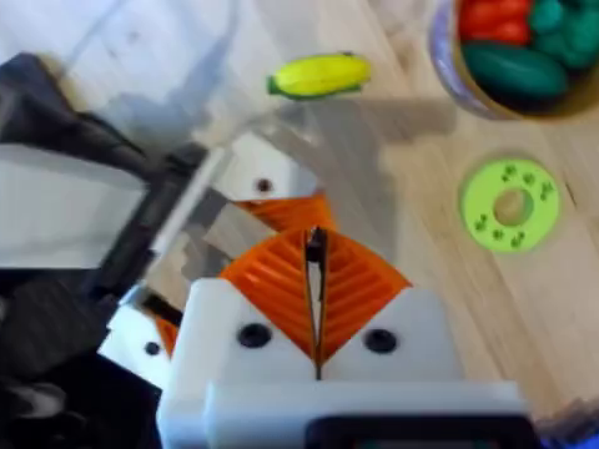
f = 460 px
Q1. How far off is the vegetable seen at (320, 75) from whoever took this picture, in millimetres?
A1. 387 mm.

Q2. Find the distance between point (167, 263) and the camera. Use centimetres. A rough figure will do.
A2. 47 cm.

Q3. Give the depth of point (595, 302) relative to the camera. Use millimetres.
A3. 459 mm.

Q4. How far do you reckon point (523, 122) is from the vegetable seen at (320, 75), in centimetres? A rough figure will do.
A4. 20 cm.

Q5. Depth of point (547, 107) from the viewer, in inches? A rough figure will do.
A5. 14 in.

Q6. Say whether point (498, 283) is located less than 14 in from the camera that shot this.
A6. No.

